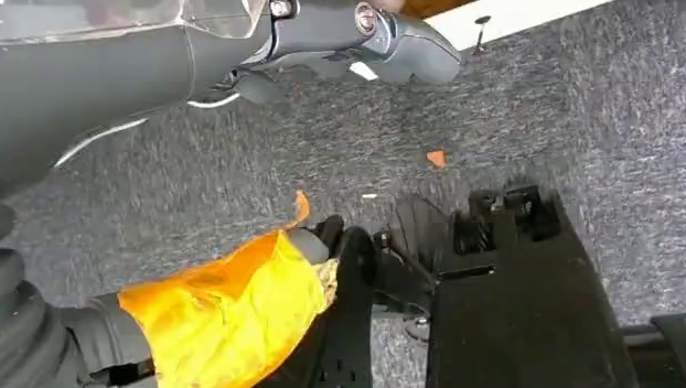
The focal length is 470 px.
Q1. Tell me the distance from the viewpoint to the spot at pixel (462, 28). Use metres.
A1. 0.654 metres

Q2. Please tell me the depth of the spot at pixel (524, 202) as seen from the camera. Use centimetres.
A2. 35.2 centimetres

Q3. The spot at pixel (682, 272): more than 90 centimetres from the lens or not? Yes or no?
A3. No

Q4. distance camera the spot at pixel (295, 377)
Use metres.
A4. 0.284 metres

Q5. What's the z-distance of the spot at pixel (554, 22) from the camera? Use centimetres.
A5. 70.3 centimetres

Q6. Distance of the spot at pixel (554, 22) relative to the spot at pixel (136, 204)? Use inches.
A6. 35.1 inches

